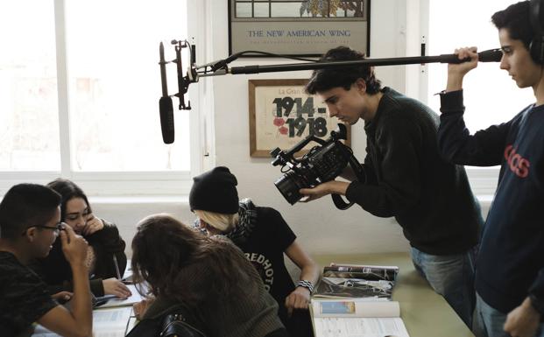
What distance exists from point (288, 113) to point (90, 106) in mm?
976

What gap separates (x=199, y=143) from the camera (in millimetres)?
2861

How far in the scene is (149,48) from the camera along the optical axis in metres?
2.84

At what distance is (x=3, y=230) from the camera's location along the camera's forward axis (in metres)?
1.62

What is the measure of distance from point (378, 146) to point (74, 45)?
66.1 inches

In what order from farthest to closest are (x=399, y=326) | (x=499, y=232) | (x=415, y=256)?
(x=415, y=256) > (x=399, y=326) > (x=499, y=232)

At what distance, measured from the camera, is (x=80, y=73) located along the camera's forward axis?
2846 millimetres

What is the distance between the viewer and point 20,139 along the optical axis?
291cm

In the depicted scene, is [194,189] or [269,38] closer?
[194,189]

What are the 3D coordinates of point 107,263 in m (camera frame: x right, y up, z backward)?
(-0.61, -0.35, -2.21)

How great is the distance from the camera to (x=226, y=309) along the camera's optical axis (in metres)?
1.49

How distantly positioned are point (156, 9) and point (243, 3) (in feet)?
1.66

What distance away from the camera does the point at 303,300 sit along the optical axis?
1.98 meters

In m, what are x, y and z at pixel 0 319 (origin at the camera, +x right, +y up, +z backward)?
(-0.67, -0.37, -1.48)

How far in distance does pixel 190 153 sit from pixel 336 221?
78 centimetres

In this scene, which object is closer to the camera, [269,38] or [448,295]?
[448,295]

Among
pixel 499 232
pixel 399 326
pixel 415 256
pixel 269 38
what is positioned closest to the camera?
pixel 499 232

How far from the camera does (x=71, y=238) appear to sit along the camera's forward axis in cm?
172

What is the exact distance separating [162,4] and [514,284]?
6.76 ft

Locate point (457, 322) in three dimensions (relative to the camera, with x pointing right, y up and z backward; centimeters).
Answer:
(54, -45, -173)

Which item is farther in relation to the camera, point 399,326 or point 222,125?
point 222,125

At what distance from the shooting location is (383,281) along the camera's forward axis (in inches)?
81.8

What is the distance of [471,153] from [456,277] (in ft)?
1.74
